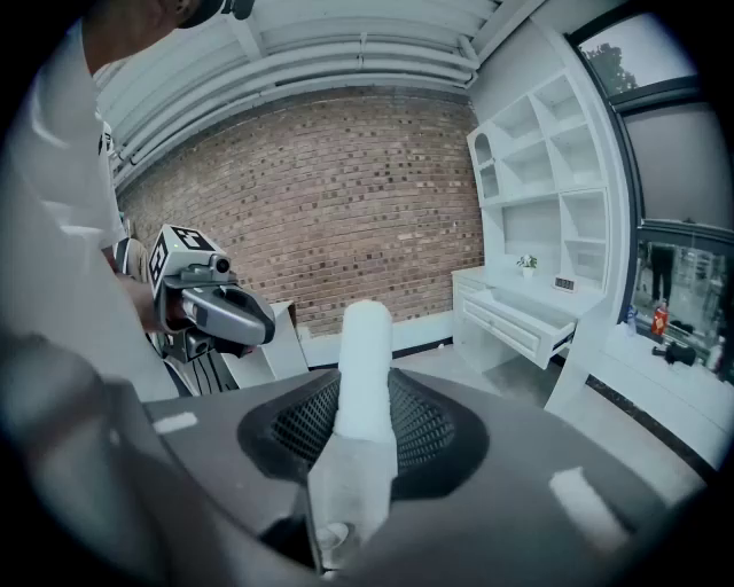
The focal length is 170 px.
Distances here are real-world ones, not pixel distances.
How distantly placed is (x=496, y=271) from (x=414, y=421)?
147.5 centimetres

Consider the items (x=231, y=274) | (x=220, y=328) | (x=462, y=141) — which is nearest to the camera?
(x=220, y=328)

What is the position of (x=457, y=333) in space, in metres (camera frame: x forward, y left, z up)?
(1.437, -0.812, -0.407)

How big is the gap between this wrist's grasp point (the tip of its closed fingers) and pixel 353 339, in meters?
0.019

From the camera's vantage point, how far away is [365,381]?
10.2 cm

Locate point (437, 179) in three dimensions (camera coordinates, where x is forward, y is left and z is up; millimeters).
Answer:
(1292, -607, 940)

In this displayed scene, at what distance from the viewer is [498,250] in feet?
4.431

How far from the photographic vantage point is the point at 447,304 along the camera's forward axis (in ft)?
5.204

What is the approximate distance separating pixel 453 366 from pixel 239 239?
2106 millimetres

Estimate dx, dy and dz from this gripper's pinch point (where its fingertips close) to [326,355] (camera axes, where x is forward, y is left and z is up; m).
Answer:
(1.440, 0.378, -0.587)

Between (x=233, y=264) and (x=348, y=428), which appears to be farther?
(x=233, y=264)

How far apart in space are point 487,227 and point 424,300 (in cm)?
87.6

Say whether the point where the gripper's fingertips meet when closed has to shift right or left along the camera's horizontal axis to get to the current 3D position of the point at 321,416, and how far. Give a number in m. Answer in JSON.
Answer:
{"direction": "left", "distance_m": 0.019}

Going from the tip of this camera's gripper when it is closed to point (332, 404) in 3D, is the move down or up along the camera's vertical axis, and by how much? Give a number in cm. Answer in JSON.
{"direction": "down", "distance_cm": 2.0}

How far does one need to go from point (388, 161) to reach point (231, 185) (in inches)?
51.88

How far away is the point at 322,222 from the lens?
1.283 metres

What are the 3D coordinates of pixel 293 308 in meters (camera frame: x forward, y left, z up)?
(1.419, 0.639, -0.180)

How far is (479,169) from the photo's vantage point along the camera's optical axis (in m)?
1.108

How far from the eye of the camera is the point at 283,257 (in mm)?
1308

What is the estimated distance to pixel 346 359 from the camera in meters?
0.107

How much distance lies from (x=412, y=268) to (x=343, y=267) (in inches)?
23.16

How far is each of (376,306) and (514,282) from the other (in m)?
1.163

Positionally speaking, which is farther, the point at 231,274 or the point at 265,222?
the point at 265,222

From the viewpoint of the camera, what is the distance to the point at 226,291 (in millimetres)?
173

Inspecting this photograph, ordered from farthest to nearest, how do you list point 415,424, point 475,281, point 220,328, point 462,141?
1. point 462,141
2. point 475,281
3. point 220,328
4. point 415,424

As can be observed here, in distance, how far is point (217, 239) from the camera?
118.1cm

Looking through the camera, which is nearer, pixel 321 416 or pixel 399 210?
pixel 321 416
